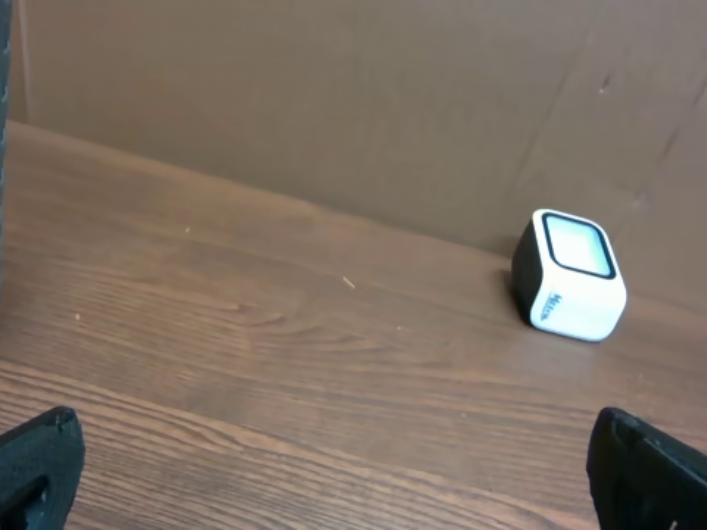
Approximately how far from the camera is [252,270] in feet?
1.473

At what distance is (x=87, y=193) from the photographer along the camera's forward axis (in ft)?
1.600

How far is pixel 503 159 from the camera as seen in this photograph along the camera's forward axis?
590 millimetres

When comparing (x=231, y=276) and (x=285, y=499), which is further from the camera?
(x=231, y=276)

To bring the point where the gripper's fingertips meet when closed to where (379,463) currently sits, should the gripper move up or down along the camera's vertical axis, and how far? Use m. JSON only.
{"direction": "down", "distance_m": 0.091}

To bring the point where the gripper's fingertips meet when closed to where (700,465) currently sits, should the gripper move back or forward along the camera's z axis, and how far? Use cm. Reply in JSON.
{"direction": "back", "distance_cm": 2.4}

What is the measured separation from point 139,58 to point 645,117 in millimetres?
607

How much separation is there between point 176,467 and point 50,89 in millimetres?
588

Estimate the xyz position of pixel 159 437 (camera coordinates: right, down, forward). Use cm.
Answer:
(-11.3, 10.1, 27.2)

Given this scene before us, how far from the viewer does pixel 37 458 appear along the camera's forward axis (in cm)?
7.5

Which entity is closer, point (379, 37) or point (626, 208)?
point (379, 37)

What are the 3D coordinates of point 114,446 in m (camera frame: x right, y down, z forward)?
(-0.134, 0.102, 0.259)

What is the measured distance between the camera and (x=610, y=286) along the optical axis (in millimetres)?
485

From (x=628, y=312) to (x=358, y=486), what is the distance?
454 mm

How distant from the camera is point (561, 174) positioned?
591mm

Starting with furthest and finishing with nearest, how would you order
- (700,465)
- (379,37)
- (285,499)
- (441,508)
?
(379,37)
(441,508)
(285,499)
(700,465)

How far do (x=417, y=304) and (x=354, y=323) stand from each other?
84mm

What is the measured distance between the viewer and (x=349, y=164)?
2.016ft

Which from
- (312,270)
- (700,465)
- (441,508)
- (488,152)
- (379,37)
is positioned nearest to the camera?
(700,465)

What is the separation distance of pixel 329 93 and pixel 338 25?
0.075 metres

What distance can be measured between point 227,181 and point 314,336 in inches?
11.99

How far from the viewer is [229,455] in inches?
10.83

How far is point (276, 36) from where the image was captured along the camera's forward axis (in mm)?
556

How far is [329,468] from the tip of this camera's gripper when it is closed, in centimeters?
21.1

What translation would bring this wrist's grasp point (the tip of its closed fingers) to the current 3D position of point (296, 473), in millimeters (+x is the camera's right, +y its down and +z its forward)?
(-28, 88, 183)

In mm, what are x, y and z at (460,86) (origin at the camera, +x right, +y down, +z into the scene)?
(123, -206, 557)

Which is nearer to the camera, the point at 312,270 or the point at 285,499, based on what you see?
the point at 285,499
